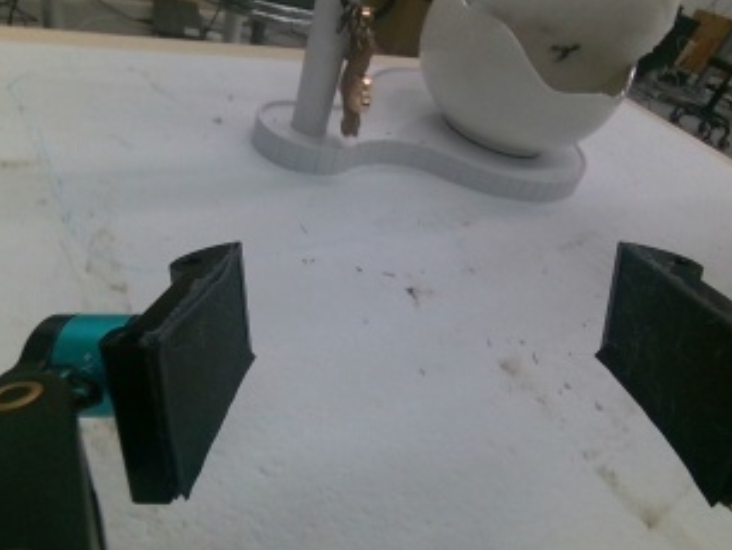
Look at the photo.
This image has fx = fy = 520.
Which of these two is further from the camera: the surface at (97,46), the surface at (15,347)?
the surface at (97,46)
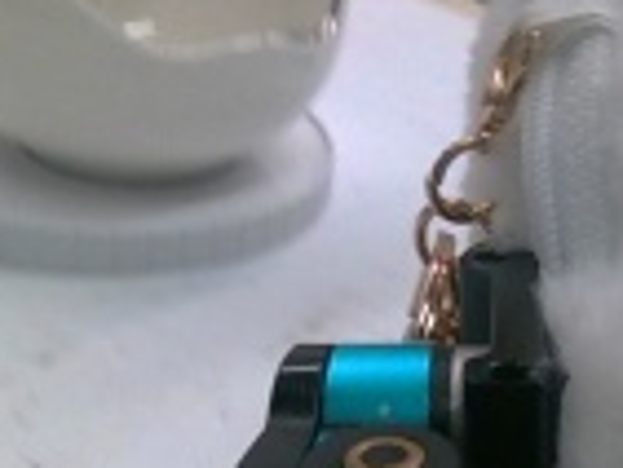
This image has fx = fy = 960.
Which of these two is further from the camera: the surface at (536,386), the surface at (558,94)?
the surface at (558,94)
